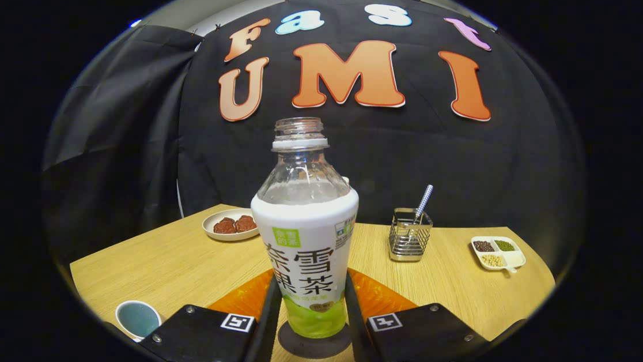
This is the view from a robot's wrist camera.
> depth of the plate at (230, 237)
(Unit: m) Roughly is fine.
0.39 m.
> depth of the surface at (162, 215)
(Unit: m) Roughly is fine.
0.77 m.
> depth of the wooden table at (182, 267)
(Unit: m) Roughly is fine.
0.28 m.
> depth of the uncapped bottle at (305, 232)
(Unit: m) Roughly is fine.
0.08 m.
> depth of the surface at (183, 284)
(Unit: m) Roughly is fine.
0.22 m.
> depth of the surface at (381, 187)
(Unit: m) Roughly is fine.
0.51 m.
